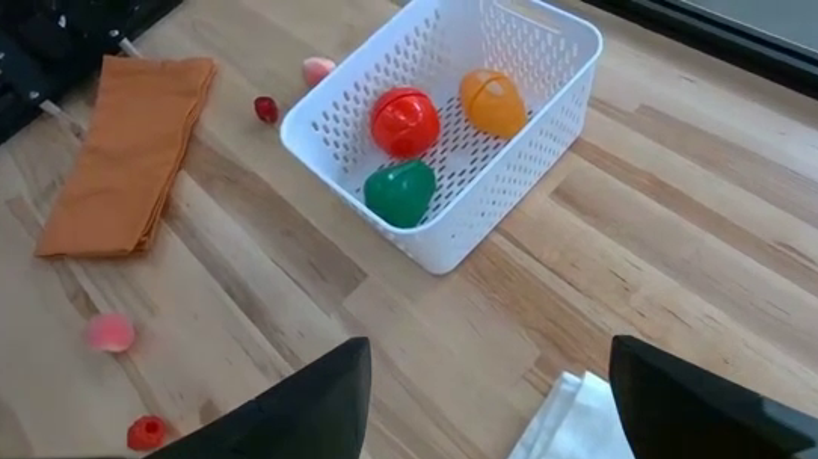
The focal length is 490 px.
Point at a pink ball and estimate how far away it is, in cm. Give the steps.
Position in the image: (110, 332)
Endpoints: (110, 313), (110, 351)
Size in pixels = 351 - 313 = 38 px
True size: about 3.0 cm
Depth = focal length * true size / size in pixels = 490 * 3.0 / 38 = 38.7 cm
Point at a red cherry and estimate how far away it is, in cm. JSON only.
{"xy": [264, 104], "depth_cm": 45.2}
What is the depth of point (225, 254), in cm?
41.2
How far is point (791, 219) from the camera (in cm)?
33.0
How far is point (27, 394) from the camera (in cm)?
39.3
